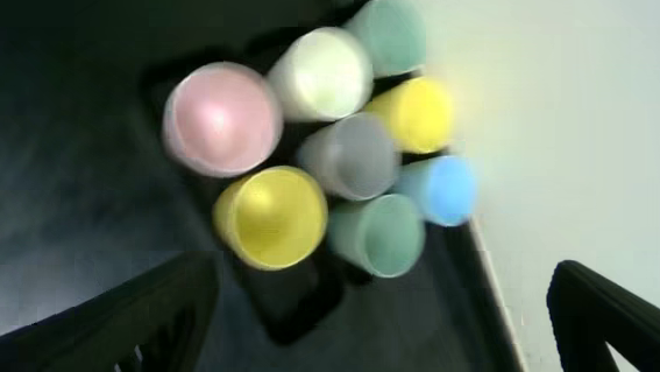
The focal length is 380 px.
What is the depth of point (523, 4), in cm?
41.5
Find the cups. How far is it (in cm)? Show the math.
Position in the image: (349, 158)
Opposite edges: (331, 125), (371, 199)
Size in pixels = √((371 - 331)² + (199 - 125)²) = 84 px
Physical size ≈ 8.3 cm
Distance = focal length · physical size / size in pixels = 380 · 8.3 / 84 = 37.5 cm
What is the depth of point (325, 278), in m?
0.419
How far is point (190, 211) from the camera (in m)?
0.340
